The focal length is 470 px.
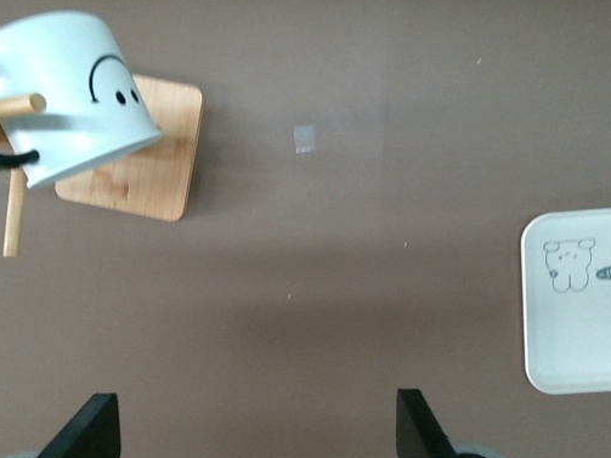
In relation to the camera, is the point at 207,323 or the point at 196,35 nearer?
the point at 196,35

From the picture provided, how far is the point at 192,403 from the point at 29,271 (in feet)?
0.869

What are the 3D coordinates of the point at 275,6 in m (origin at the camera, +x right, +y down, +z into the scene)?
(-0.035, -0.255, 0.534)

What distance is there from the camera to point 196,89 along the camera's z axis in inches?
21.21

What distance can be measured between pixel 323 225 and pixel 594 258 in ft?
1.048

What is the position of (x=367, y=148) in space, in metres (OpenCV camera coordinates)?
(0.072, -0.093, 0.551)

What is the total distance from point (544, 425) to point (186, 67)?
2.010 ft

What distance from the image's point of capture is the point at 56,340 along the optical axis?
58.9cm

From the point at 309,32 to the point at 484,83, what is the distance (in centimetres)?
20.8

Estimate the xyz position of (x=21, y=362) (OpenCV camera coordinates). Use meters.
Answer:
(-0.367, 0.173, 0.594)

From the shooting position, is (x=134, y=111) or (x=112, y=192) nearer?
(x=134, y=111)

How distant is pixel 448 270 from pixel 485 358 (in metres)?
0.119

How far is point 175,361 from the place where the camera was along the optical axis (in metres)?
0.588

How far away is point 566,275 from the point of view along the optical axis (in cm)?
56.2

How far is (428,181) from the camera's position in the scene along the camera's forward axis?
554 millimetres

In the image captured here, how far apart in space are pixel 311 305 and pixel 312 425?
0.156 m

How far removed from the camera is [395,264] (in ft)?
1.859

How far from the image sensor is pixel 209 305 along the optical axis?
1.898 ft

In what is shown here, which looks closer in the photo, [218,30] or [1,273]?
[218,30]

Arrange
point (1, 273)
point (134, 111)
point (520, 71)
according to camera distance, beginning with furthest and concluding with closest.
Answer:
1. point (1, 273)
2. point (520, 71)
3. point (134, 111)

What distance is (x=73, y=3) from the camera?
53.9cm

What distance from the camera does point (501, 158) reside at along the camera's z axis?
1.800 feet

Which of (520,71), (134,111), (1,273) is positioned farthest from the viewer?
(1,273)
